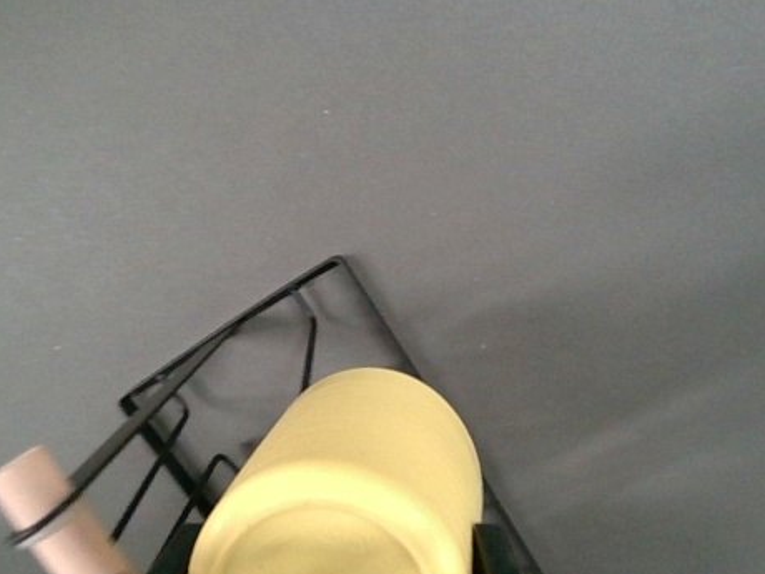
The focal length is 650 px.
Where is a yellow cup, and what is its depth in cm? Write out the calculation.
Position in the image: (340, 546)
Opposite edges: (200, 533), (470, 569)
Size in pixels = sqrt((470 - 200)^2 + (569 - 533)^2) = 272 px
Physical size: about 5.5 cm
Distance from the camera = focal length * physical size / size in pixels = 650 * 5.5 / 272 = 13.1 cm
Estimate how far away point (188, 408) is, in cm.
31.8
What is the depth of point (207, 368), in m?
0.31
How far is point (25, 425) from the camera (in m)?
0.32
